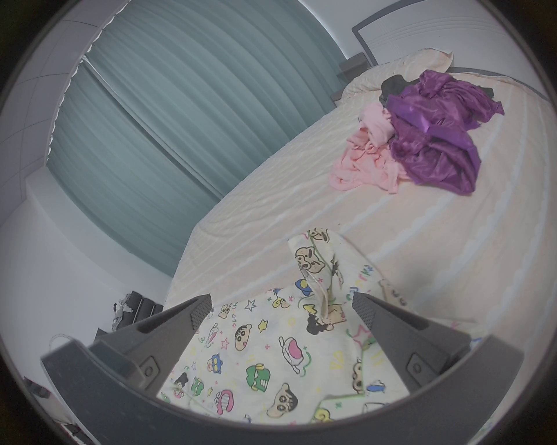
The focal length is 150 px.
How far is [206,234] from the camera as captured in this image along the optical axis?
0.778 metres

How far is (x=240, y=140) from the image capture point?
45.86 inches

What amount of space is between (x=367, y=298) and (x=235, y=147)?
138.0cm

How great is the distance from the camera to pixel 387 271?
16.2 cm

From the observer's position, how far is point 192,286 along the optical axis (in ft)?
1.666

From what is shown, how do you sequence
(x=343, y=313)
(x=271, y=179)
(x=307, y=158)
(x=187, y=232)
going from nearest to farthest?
(x=343, y=313) → (x=307, y=158) → (x=271, y=179) → (x=187, y=232)

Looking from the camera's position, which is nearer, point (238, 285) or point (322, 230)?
point (322, 230)

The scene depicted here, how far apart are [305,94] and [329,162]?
1.109 meters

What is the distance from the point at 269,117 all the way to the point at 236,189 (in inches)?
27.11

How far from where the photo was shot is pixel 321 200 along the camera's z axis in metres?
0.339

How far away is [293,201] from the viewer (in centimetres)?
41.5

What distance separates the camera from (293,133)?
1213 millimetres

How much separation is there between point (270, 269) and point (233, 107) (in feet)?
4.234

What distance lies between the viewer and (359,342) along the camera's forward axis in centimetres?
11.6

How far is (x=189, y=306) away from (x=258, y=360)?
209 mm

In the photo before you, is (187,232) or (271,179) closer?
(271,179)

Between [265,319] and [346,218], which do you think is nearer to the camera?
[265,319]

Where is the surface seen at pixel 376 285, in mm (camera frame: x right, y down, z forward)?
(105, 67, 135)

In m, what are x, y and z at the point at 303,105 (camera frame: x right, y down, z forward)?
(0.215, -1.015, 1.087)

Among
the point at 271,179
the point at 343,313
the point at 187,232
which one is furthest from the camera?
the point at 187,232

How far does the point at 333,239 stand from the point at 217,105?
1.354 meters

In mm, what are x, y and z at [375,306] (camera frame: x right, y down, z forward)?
(53, 46, 67)

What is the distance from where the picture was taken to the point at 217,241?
610 mm
